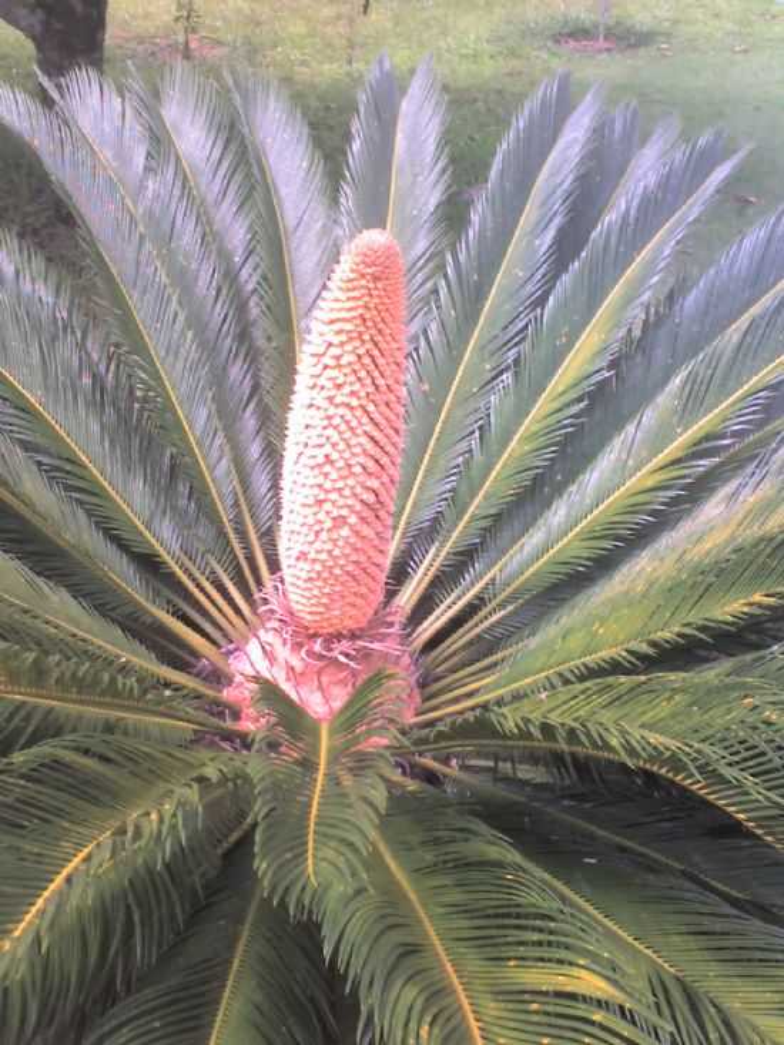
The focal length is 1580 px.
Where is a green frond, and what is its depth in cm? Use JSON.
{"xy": [235, 281], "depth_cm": 196.1}
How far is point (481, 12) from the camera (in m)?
2.100
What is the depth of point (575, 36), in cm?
214.4
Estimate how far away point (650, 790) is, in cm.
154.1
